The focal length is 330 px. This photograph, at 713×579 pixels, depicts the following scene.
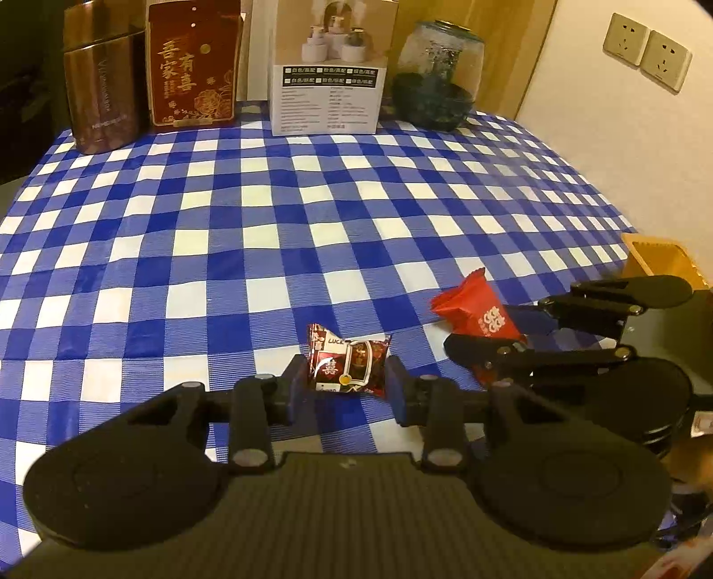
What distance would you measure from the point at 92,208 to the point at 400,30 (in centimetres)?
47.6

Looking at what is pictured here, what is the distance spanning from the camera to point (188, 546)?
0.113ft

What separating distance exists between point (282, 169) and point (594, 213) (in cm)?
43.7

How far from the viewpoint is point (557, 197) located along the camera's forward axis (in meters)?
0.386

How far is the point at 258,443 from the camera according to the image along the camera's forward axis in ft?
0.215

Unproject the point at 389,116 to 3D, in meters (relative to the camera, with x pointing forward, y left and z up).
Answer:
(0.448, -0.063, 0.243)

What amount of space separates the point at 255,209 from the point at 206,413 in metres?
0.210

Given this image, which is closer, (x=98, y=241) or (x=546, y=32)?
(x=98, y=241)

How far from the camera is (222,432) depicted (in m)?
0.146

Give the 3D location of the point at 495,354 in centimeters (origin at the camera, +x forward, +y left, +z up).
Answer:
(15.7, -7.6, -3.8)

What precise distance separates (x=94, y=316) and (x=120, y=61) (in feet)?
0.942

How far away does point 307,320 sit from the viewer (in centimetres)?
20.5

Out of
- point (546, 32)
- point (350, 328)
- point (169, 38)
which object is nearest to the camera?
point (350, 328)

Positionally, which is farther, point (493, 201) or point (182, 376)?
point (493, 201)

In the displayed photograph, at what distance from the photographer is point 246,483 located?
52 mm

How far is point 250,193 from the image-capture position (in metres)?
0.280

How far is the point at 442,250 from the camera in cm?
26.7

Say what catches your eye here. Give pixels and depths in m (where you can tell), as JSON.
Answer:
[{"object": "glass jar", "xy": [439, 76]}, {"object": "open red gift box", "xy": [194, 67], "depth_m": 0.289}, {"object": "dark red-and-white printed candy packet", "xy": [348, 363], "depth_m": 0.151}, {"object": "blue-and-white checked tablecloth", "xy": [268, 223], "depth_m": 0.258}, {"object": "yellowish container", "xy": [660, 261]}, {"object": "white carton", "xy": [330, 71], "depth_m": 0.318}]
